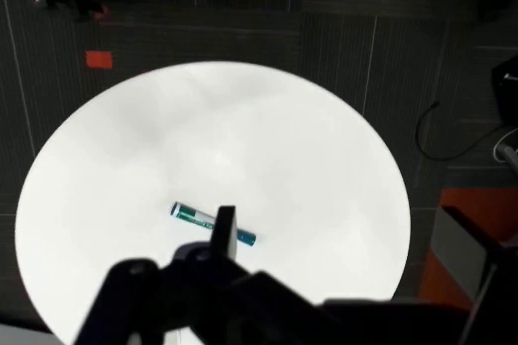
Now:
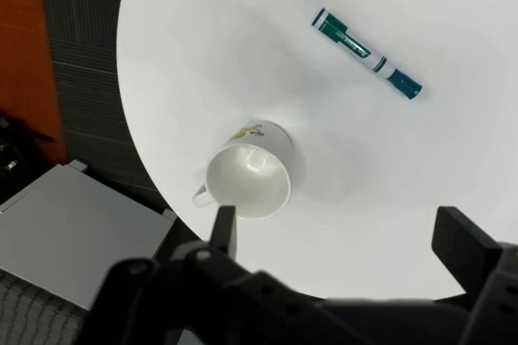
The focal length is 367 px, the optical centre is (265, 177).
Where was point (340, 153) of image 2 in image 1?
hidden
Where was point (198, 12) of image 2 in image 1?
[82, 220]
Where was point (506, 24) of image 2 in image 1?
[294, 193]
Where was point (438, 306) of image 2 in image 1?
on the gripper
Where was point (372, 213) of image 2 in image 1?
hidden
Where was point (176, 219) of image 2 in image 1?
hidden
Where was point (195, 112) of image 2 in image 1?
[92, 285]
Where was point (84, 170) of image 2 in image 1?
out of view
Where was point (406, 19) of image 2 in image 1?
[232, 200]
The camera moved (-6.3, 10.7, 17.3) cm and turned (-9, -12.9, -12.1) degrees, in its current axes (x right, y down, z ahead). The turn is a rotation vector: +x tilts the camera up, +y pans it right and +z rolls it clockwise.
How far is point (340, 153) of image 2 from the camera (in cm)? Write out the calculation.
In image 1: hidden, so can't triangulate
Depth by eye ≈ 44.4 cm
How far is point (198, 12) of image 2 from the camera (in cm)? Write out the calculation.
In image 1: (82, 220)
Lens distortion: small
Without the rotation = (82, 220) rotated by (9, 12.9, 12.1) degrees = (177, 133)
Shift in y = 133 - 12 = 121 px
Pixels from centre = 133 - 177 = -44 px
Depth = (focal length · move down - pixels from centre · move ahead) / shift = (367 · 10.7 - (-44) · 17.3) / 121 = (3926.9 - (-761.2)) / 121 = 4688.1 / 121 = 38.7 cm
